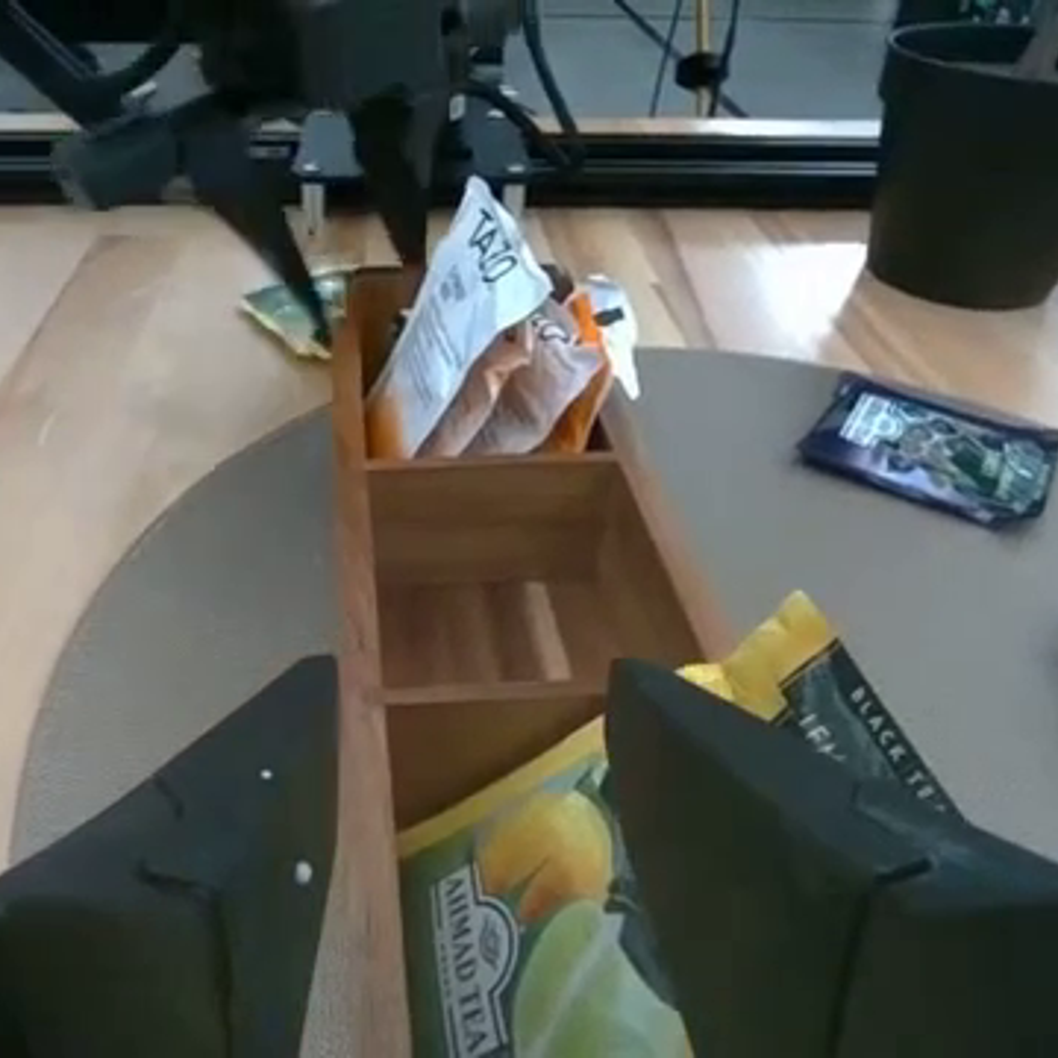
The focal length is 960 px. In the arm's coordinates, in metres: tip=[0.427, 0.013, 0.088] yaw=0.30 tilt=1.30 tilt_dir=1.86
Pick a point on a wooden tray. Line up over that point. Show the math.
Wooden tray: at (515, 577)
Going straight down, the gripper lands at: (455, 1033)
Gap right in the image ≈ 0.023 m
Gap up in the image ≈ 0.128 m
Image right, in the arm's axes = (cos(yaw), sin(yaw)) = (cos(0.30), sin(0.30)) = (0.955, 0.296)
Image up, in the arm's axes = (-sin(yaw), cos(yaw)) = (-0.296, 0.955)
Move = gap right * image right + gap up * image up = 0.023 * (0.955, 0.296) + 0.128 * (-0.296, 0.955) = (-0.016, 0.129) m
Goal = tip + move = (0.427, 0.013) + (-0.016, 0.129) = (0.411, 0.142) m
Length of the move = sqrt((-0.016)^2 + 0.129^2) = 0.130 m
Lined up before moving (within 0.02 m)? 0.130 >= 0.02, so no
